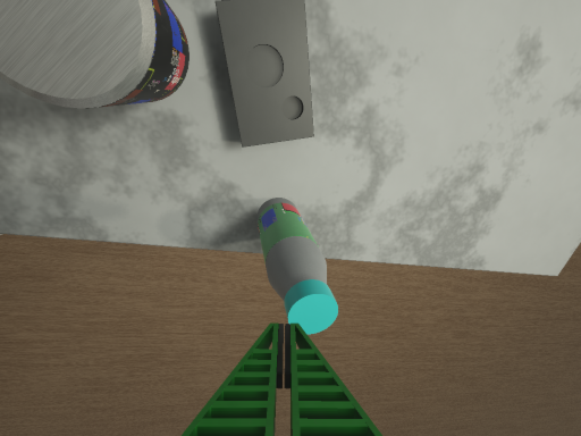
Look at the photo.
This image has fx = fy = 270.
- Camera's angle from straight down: 27 degrees
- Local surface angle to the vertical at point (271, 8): 90 degrees
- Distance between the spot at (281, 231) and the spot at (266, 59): 12.7 centimetres
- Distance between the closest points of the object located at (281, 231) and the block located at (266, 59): 5.7 centimetres
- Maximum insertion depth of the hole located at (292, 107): 0.6 centimetres
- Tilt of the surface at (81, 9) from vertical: 90 degrees
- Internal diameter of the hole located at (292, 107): 1.7 centimetres
